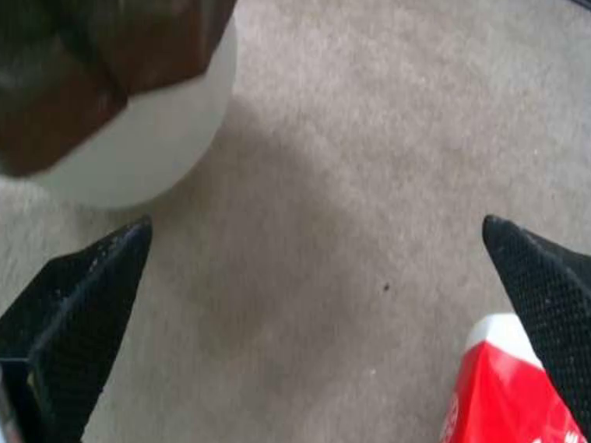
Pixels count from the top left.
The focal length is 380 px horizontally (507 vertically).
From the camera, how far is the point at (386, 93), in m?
0.487

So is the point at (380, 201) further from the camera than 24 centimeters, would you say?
Yes.

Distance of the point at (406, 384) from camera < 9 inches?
No.

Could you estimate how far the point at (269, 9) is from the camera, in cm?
55.9

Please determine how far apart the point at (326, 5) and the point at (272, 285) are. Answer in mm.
378

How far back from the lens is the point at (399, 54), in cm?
53.0

